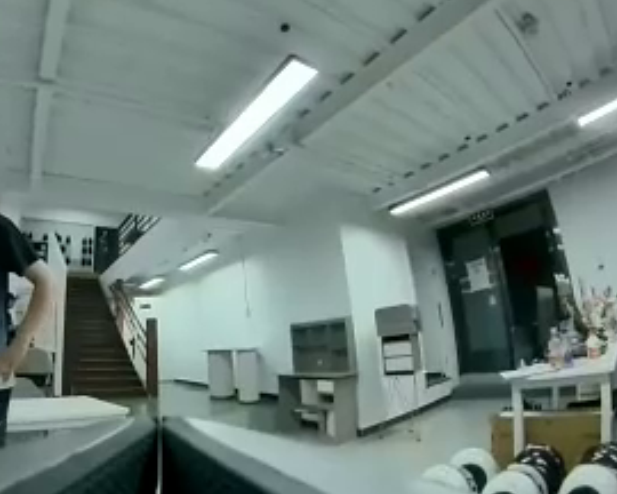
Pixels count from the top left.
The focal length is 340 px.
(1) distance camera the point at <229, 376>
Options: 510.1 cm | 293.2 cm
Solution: 510.1 cm
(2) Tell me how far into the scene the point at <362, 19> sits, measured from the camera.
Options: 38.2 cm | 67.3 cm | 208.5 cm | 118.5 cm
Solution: 208.5 cm
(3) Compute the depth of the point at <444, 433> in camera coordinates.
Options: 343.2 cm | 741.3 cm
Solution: 343.2 cm
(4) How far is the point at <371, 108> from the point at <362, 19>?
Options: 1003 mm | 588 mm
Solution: 1003 mm
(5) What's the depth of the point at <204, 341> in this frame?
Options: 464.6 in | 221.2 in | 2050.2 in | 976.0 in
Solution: 221.2 in
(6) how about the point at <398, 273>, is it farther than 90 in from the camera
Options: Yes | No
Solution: Yes
